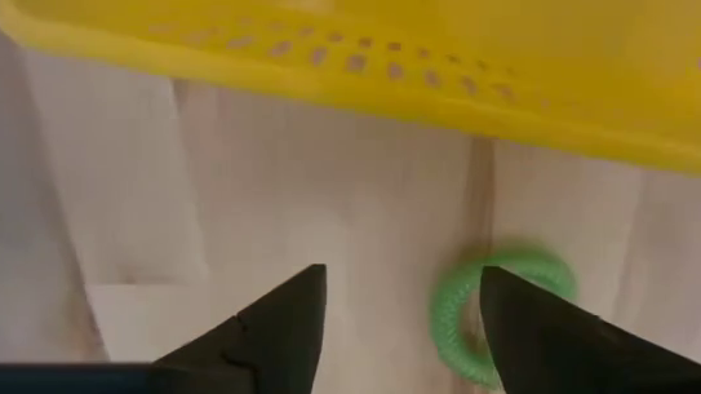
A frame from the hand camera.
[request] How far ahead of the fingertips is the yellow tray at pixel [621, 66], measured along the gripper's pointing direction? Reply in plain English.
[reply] The yellow tray: 1.0 inches.
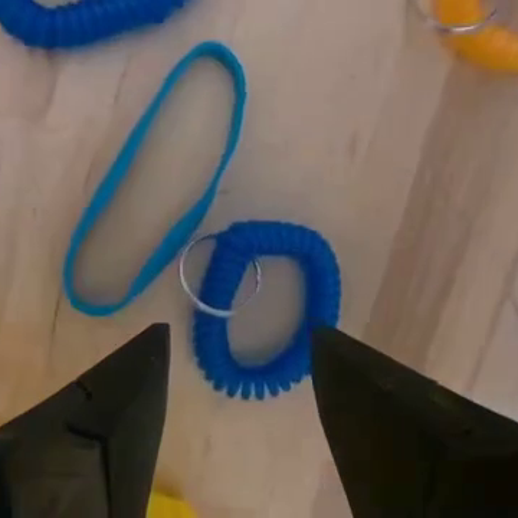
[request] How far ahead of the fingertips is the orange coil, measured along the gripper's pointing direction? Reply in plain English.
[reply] The orange coil: 2.2 inches.
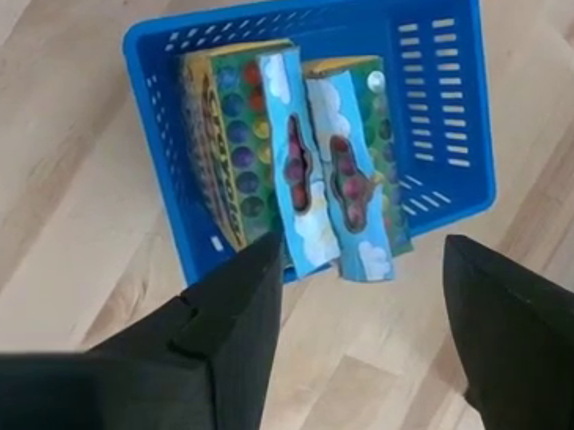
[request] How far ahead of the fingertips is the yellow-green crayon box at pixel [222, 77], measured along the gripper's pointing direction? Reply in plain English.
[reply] The yellow-green crayon box at pixel [222, 77]: 2.0 inches.
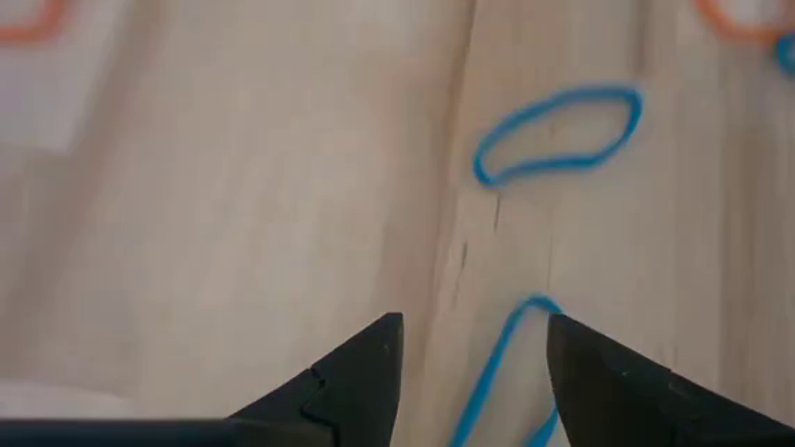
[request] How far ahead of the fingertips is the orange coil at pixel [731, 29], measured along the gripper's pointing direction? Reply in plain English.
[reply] The orange coil at pixel [731, 29]: 5.3 inches.
